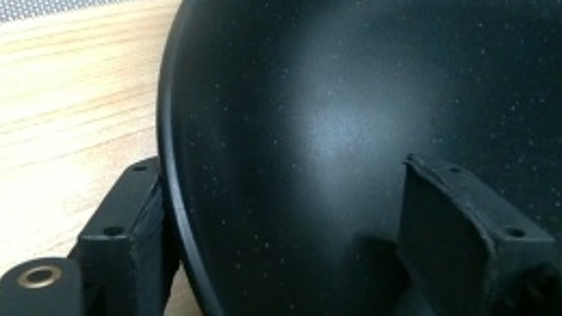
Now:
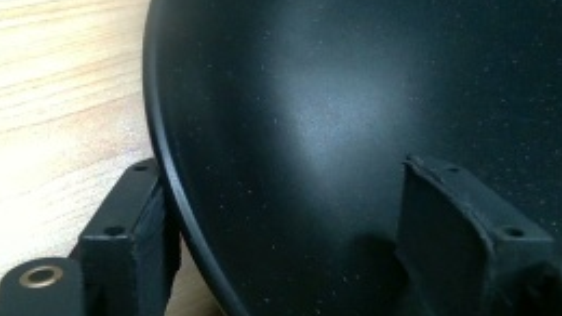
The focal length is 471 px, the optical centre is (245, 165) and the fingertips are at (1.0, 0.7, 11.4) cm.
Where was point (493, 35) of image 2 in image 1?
[520, 72]
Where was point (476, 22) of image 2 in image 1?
[500, 56]
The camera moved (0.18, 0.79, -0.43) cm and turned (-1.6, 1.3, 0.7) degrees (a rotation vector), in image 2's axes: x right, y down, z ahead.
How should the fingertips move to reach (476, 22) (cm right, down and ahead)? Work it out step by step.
Same point in image 1: (500, 56)
Lens distortion: small
With the camera's turn undone = (500, 56) rotated by (1.6, -1.3, -0.7) degrees = (487, 40)
Shift in y = 40 − 22 = 18 px
Pixels from centre = 40 − 165 = -125 px
Depth = (focal length × move down − pixels from centre × move ahead) ÷ shift = (471 × 0.79 − (-125) × (-0.43)) ÷ 18 = (372.09 − 53.75) ÷ 18 = 318.34 ÷ 18 = 17.7 cm
Right of the camera = (x − centre x) × depth ÷ focal length = (476 − 245) × 17.7 ÷ 471 = 8.7 cm
Down from the camera = (y − centre y) × depth ÷ focal length = (22 − 165) × 17.7 ÷ 471 = -5.4 cm
From the fingertips = (right, down, depth) − fingertips = (8.7, -5.4, 17.7) − (1.0, 0.7, 11.4) = (7.7, -6.1, 6.3) cm
Would the fingertips close on that exact spot? no
